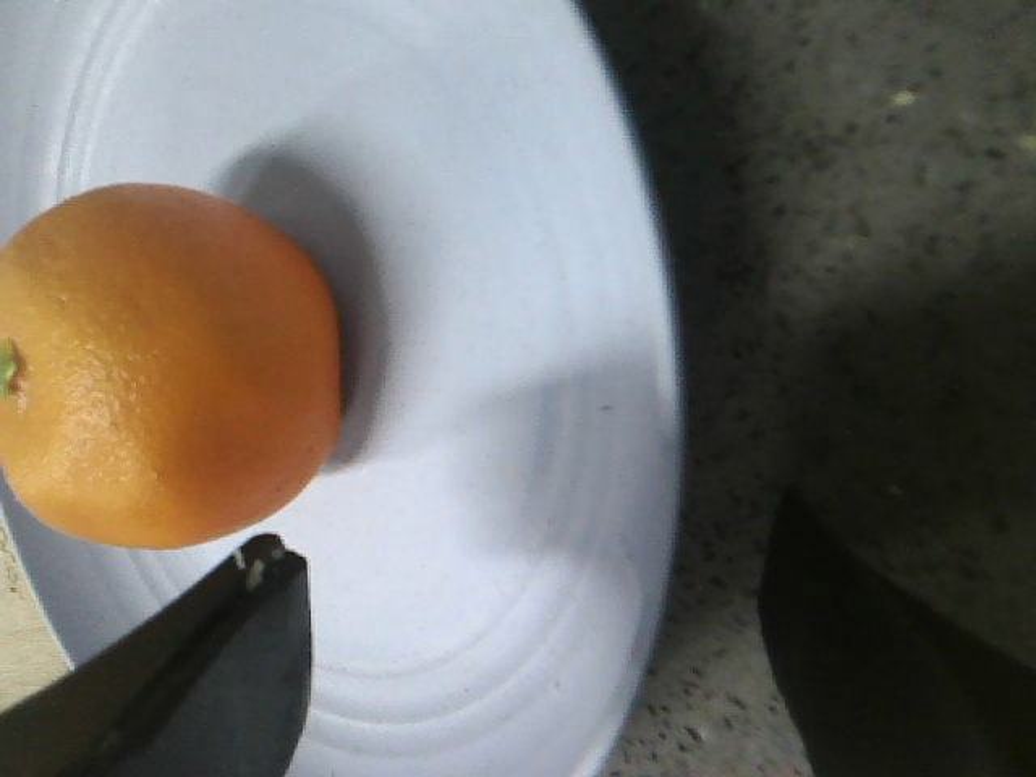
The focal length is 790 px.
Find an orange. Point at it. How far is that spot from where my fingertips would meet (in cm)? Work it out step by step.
Where the fingertips would meet: at (533, 588), depth ≈ 11.7 cm
Orange: at (170, 403), depth ≈ 13.5 cm
Ahead = object depth − fingertip depth = 13.5 − 11.7 = 1.8 cm
Right of the fingertips ≈ -6.1 cm
Down from the fingertips ≈ -2.6 cm
Straight-line distance = √(ahead² + right² + down²) = √(1.8² + (-6.1)² + (-2.6)²) = 6.9 cm
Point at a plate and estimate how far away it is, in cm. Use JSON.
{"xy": [441, 146], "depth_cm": 16.1}
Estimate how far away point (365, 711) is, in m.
0.19
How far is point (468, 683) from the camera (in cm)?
16.6
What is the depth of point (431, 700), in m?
0.17
